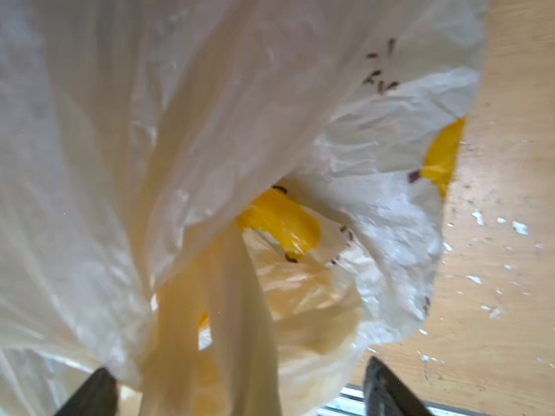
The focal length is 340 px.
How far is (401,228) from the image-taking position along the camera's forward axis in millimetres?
165

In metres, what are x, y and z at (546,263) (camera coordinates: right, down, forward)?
(0.178, 0.034, 0.258)

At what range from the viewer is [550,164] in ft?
0.741

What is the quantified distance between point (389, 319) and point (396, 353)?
0.594 ft

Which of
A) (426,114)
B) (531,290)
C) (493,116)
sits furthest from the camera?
(531,290)

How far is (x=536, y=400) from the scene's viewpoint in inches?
12.64

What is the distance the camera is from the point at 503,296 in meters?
0.281

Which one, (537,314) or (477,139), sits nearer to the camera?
(477,139)

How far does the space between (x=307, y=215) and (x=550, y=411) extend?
0.305m

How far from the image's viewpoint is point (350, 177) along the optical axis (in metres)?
0.156

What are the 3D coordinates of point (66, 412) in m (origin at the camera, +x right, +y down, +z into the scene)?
(-0.048, 0.043, 0.073)

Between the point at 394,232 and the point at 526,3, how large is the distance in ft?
0.438

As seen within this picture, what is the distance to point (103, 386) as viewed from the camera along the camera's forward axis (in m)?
0.087

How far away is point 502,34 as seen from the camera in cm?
19.8

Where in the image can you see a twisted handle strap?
(213,311)

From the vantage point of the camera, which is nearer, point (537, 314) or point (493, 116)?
point (493, 116)

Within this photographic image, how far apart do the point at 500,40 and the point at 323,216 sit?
0.451 ft

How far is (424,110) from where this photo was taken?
0.147 m
